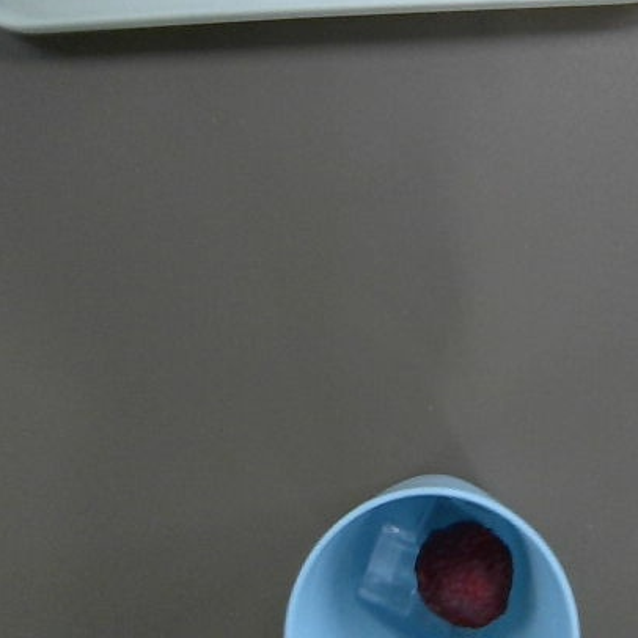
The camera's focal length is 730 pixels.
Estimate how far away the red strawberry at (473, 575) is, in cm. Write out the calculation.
Real span ≈ 3.2 cm
Edges: (417, 575), (513, 575)
Span in the image = 513 - 417 = 96 px
Depth = focal length · real span / span in the image = 730 · 3.2 / 96 = 24.3 cm
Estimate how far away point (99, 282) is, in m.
0.286
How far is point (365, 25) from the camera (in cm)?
29.7
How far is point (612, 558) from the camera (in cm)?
26.8
